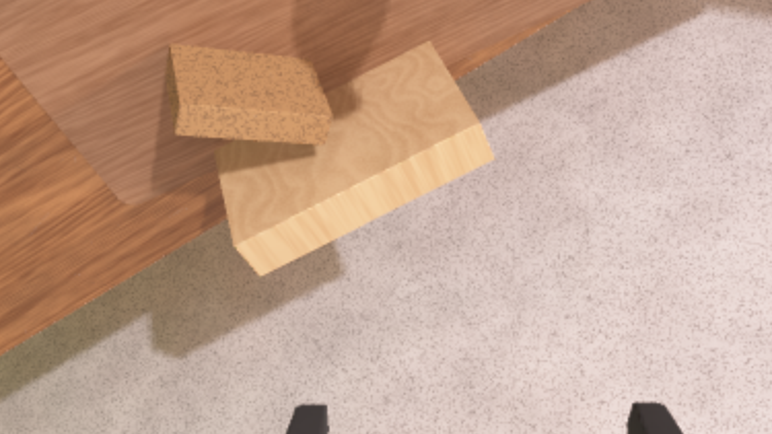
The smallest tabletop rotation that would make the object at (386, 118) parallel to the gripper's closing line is 21°.
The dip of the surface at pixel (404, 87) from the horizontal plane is 90°.
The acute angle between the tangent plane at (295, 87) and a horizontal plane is 90°.
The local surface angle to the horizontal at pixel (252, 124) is 0°.
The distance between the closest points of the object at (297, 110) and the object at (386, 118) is 0.5 in.
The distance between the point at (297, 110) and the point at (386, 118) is 2.5 in.
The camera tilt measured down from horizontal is 44°.
